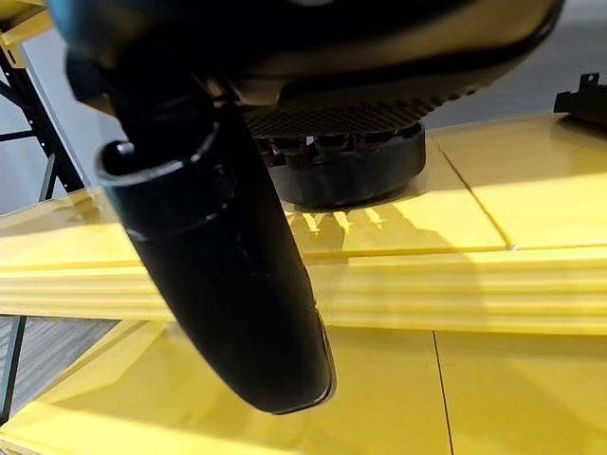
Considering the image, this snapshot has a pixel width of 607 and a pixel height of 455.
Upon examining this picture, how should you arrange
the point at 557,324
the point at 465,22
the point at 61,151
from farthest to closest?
the point at 61,151
the point at 557,324
the point at 465,22

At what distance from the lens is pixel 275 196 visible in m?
0.064

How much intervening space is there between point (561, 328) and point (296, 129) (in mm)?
143

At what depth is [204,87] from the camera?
50mm

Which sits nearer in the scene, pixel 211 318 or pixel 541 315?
pixel 211 318

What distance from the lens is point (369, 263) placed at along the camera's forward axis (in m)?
0.139

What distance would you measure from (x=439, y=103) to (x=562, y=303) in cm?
11.7

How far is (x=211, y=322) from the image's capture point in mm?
61

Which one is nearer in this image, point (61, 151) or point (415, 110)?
point (415, 110)

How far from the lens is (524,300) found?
0.420 feet

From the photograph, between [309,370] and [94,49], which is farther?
[309,370]

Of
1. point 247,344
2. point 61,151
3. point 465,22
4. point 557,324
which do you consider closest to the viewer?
point 465,22

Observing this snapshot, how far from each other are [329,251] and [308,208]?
0.057 meters

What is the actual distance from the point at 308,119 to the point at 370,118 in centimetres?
1.6

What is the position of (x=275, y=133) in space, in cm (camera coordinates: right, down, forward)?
(-0.8, -3.1, 8.7)

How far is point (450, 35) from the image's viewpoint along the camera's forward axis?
0.146ft

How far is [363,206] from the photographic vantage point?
0.192 metres

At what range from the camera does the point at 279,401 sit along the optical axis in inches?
2.99

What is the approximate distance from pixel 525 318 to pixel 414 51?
0.440 ft

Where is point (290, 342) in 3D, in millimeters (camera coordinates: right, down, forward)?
(-3, 26, 68)

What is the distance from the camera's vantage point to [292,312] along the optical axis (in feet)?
0.219

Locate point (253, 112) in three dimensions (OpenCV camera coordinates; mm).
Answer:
(-11, -28, 66)

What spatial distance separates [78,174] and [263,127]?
2.961 ft
